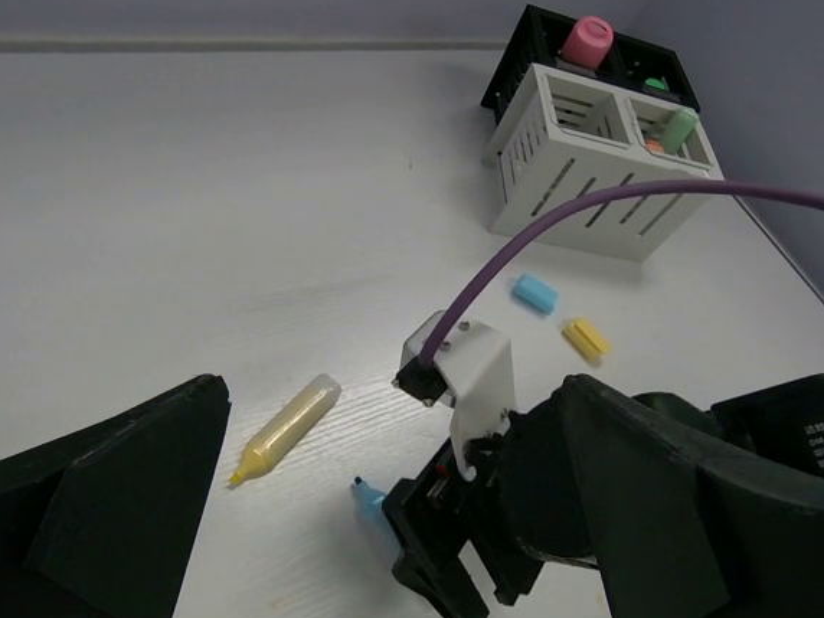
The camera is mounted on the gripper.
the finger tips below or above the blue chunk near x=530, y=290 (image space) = below
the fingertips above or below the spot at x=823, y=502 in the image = above
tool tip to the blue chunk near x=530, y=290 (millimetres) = 403
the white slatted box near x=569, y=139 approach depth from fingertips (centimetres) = 34.6
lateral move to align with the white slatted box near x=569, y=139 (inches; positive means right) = 5.5
